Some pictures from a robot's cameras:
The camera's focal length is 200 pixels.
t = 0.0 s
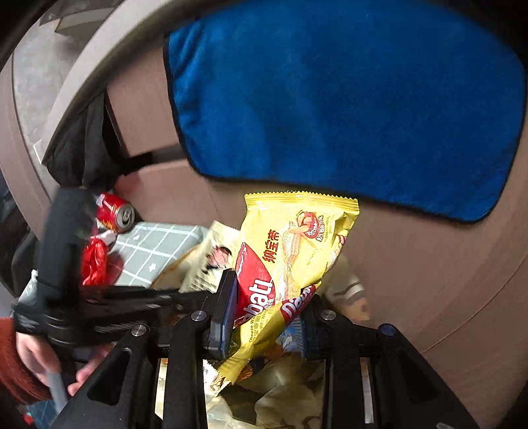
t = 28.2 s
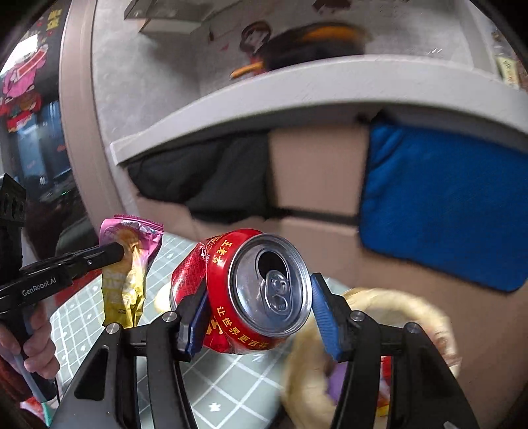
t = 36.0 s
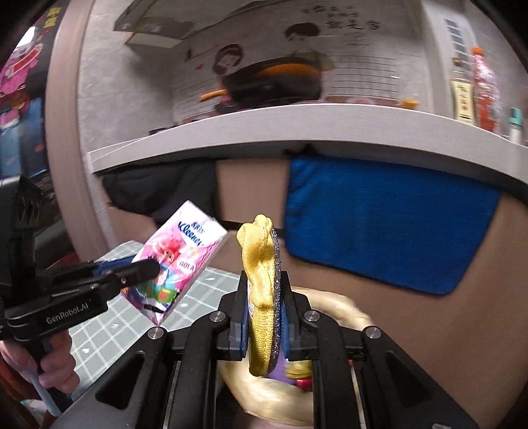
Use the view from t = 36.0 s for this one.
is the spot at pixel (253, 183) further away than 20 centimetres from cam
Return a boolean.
True
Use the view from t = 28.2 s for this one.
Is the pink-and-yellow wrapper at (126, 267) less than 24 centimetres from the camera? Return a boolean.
True
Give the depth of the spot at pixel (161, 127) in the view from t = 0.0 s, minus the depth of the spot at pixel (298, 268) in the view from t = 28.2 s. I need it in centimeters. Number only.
9.2
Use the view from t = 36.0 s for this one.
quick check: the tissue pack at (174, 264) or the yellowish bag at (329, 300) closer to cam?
tissue pack
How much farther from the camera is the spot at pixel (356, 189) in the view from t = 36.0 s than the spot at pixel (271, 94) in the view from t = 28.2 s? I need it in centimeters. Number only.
4.5
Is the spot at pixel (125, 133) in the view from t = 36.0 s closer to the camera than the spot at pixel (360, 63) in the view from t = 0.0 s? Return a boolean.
False
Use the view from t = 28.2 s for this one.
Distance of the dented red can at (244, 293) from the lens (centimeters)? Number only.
9.5
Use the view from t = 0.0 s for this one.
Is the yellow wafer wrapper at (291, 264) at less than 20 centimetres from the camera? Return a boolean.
True
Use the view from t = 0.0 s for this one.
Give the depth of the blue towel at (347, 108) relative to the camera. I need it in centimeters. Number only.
12.8
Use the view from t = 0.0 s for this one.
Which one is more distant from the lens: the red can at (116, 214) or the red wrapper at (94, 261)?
red can
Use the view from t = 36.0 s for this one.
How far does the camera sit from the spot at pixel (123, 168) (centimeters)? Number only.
56.1
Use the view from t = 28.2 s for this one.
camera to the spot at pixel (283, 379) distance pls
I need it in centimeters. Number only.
20.4
